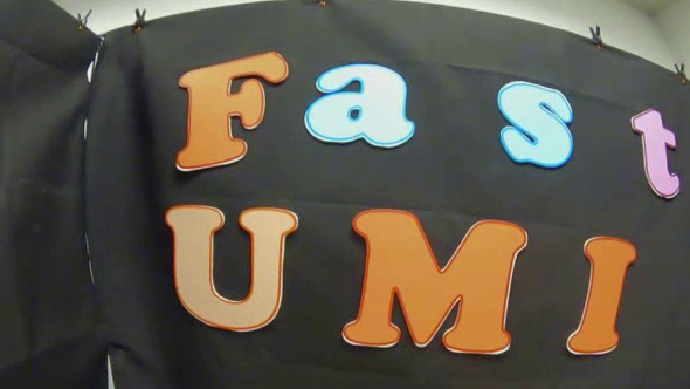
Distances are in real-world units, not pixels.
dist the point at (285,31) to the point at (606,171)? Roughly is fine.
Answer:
Best guess: 85 centimetres.
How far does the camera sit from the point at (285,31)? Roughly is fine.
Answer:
I'd say 86 centimetres.
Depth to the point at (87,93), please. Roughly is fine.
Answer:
About 84 centimetres.
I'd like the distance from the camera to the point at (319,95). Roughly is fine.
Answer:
About 81 centimetres.
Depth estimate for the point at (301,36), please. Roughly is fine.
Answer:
Estimated at 85 centimetres.
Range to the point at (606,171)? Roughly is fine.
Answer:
Approximately 74 centimetres.
